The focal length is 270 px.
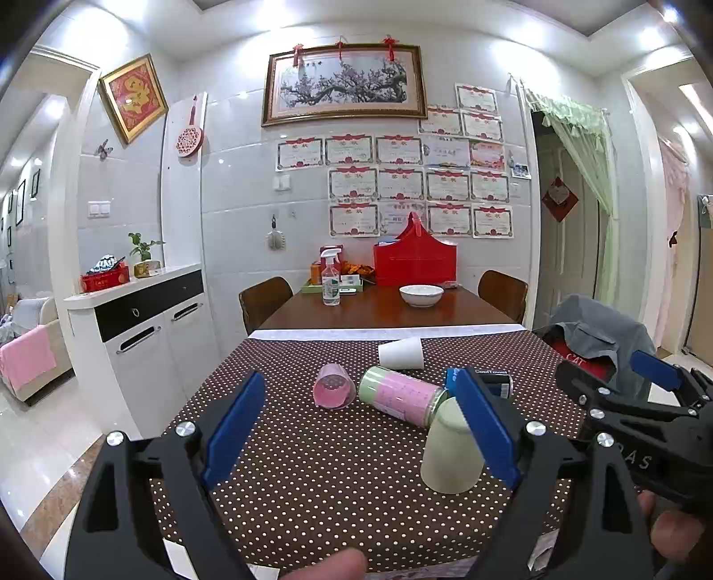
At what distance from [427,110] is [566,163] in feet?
4.938

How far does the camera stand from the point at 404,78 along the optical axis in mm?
1253

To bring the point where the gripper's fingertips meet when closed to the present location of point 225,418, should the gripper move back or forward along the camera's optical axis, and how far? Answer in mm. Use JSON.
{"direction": "back", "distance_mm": 54}

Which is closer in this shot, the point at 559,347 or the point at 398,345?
the point at 398,345

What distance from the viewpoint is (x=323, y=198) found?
1.476m

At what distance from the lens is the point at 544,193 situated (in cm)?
205.6

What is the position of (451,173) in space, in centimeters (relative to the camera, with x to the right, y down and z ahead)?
(54.2, -73.1, 141.3)

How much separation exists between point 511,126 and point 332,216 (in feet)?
4.313

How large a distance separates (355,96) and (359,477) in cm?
174.0

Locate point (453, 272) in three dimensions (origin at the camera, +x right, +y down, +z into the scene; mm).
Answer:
(495, -136, 1359)

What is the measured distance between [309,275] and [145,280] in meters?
0.927

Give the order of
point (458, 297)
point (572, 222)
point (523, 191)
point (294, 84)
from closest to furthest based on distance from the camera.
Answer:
1. point (458, 297)
2. point (294, 84)
3. point (523, 191)
4. point (572, 222)

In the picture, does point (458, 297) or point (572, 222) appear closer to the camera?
point (458, 297)

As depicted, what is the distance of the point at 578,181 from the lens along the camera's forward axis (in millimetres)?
1632

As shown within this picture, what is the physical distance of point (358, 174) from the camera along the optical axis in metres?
1.435

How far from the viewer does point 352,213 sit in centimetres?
149.3

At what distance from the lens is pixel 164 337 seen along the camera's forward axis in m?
1.163

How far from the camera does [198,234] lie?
1.518 m

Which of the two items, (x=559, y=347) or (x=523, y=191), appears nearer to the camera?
(x=559, y=347)

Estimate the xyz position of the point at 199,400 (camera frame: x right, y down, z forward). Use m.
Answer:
(-0.304, 0.194, 0.434)

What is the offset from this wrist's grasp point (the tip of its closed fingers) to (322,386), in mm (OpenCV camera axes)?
(-60, 110, 307)

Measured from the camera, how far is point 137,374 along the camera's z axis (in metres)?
0.925

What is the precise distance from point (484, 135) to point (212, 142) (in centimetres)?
172.2

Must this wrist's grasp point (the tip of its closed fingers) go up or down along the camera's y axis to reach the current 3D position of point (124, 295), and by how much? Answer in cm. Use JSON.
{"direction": "up", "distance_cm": 5.2}

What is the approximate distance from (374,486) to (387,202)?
1.428m

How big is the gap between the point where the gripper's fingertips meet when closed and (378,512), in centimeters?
23.1

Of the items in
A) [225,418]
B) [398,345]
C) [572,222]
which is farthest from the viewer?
[572,222]
